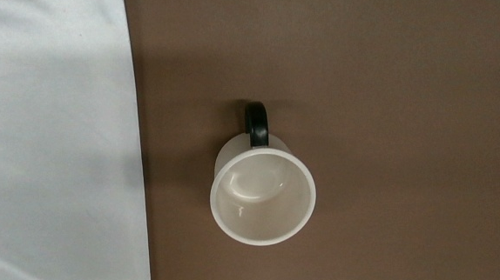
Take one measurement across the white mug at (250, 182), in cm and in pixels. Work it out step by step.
True span ≈ 8.8 cm
Endpoints: (211, 210), (292, 154)
Span in the image = √((292 − 211)² + (210 − 154)²) = 98 px
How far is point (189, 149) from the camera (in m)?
0.374
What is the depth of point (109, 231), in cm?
40.8
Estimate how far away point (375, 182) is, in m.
0.390
